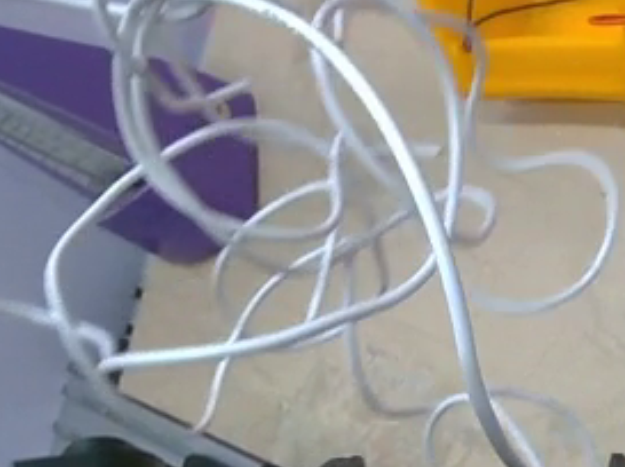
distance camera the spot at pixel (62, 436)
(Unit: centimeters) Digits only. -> 73.9
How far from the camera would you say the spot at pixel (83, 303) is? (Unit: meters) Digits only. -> 0.749
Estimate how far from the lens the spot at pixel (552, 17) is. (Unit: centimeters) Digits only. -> 45.3
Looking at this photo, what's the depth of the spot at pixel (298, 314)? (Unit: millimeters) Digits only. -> 556
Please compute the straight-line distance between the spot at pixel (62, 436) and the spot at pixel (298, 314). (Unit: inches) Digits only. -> 11.1
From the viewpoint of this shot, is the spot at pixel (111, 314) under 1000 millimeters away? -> Yes.
